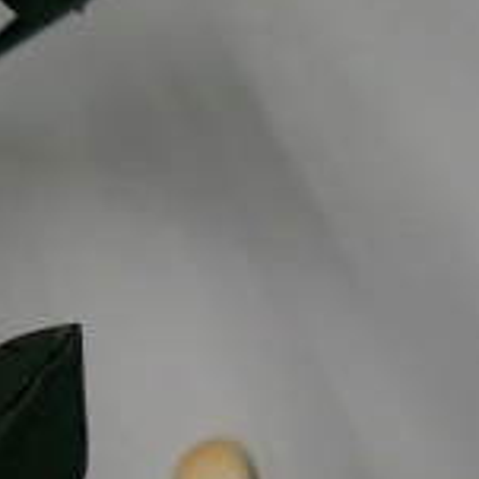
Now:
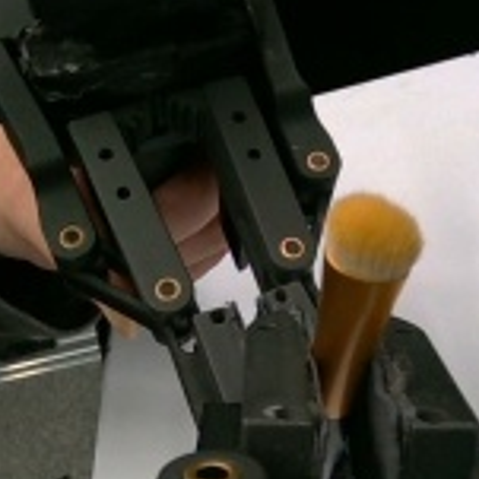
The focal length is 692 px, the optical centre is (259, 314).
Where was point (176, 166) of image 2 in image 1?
out of view
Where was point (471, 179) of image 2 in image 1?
out of view
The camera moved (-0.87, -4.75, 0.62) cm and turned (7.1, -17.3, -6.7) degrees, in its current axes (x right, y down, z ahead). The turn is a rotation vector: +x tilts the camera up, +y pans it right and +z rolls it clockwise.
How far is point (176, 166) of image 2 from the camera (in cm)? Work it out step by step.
In image 1: out of view, so can't triangulate
Depth by eye ≈ 18.3 cm
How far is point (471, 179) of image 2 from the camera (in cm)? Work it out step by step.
In image 1: out of view, so can't triangulate
Depth by eye ≈ 38.5 cm
